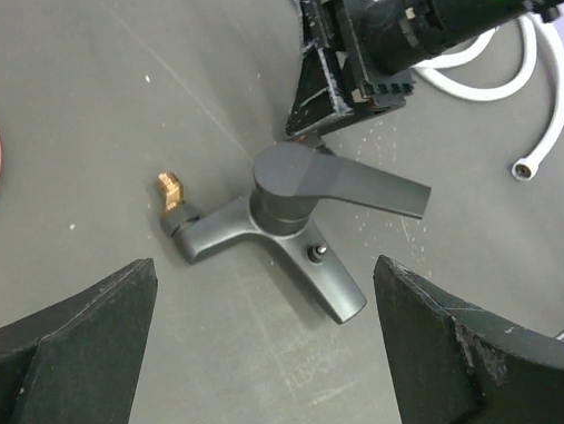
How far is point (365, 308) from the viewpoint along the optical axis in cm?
39.9

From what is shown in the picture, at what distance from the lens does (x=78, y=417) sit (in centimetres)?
8.8

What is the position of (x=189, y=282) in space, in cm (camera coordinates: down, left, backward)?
(5.8, 7.7, -35.7)

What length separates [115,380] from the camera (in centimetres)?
10.8

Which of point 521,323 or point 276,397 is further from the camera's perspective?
point 521,323

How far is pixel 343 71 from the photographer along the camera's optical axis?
0.352 metres

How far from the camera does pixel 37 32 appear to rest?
389 mm

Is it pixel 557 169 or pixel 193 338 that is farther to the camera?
pixel 557 169

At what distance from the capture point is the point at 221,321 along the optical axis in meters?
0.355

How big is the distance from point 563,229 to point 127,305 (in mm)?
541

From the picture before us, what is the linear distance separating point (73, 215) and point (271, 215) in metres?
0.162

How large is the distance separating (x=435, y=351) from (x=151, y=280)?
0.302 ft

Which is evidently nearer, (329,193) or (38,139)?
(329,193)

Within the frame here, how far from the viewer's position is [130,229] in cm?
35.5

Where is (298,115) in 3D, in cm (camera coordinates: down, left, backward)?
(-8.6, -1.4, -38.9)

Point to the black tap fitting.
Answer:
(288,196)

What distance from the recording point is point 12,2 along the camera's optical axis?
392mm

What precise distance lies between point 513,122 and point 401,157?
0.184m
